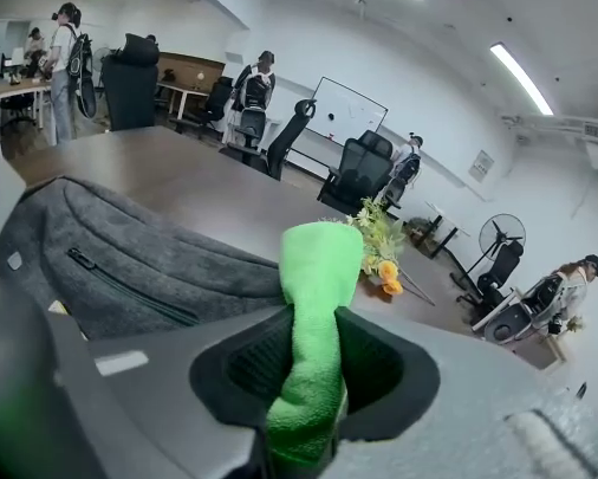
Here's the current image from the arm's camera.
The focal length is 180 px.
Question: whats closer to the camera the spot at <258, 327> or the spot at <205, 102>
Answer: the spot at <258, 327>

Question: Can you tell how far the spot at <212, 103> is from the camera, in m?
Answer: roughly 2.53 metres

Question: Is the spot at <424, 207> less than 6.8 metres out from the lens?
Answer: yep

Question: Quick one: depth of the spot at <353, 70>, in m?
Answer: roughly 2.03 metres

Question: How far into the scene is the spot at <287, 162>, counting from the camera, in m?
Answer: roughly 3.13 metres

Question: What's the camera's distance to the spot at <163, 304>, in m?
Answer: roughly 0.13 metres

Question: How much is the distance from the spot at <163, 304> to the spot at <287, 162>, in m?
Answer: roughly 3.35 metres

